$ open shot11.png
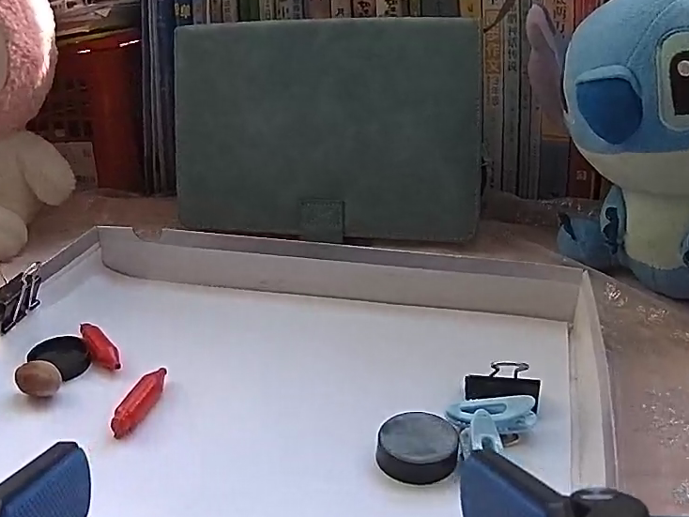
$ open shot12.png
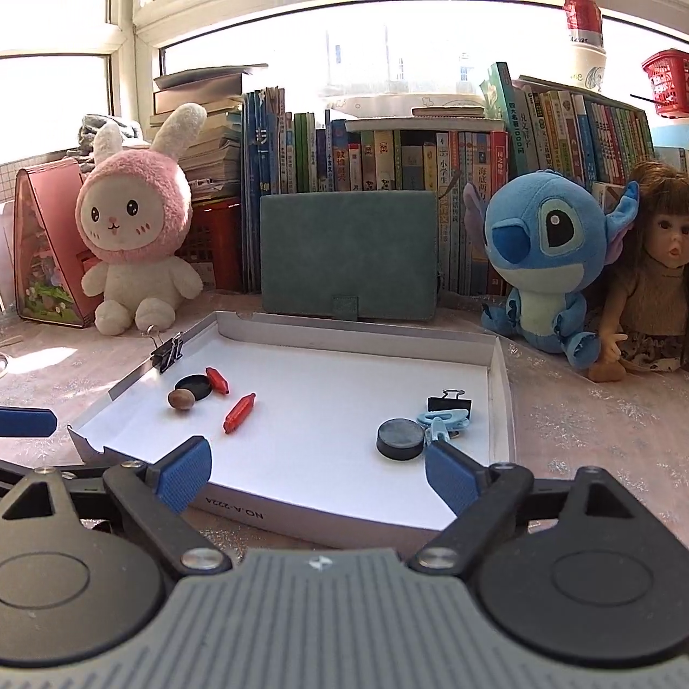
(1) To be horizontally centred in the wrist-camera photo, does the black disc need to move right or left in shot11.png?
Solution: Right
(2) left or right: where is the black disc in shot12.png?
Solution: Left
